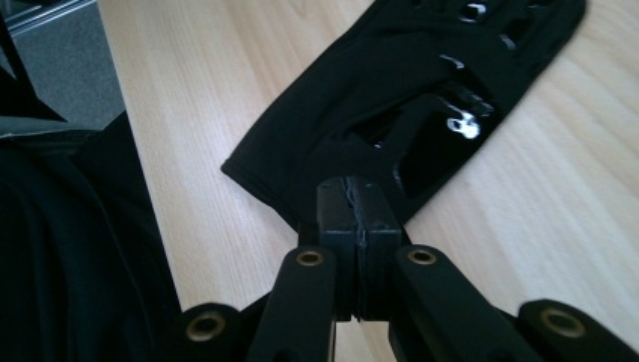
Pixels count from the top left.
Estimate the distance from the camera to the black glove at pixel (407,113). Answer in cm.
about 16.5cm

Pixel (163,80) — depth (cm)?
about 20.5cm

Pixel (621,260) or pixel (73,142): which one is farther away from the camera?
pixel (73,142)

Which of the two, pixel (186,159) or pixel (470,278), is further from the camera?
pixel (186,159)

How far does pixel (386,174) lie from the point of view of this shot (cm)?
about 15.9cm

Give the depth of pixel (308,32) relative to the camera. Answer in cm.
about 20.0cm

